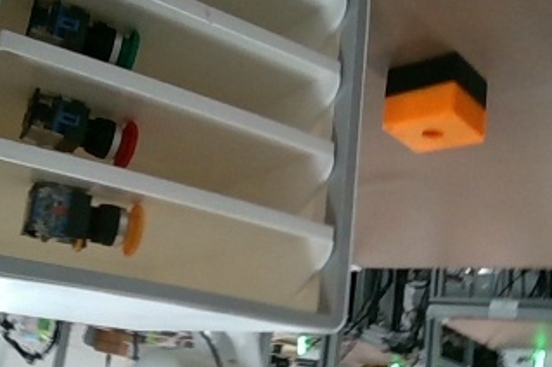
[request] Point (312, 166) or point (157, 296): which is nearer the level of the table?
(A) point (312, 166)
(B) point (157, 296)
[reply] A
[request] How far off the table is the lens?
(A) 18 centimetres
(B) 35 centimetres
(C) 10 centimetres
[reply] B
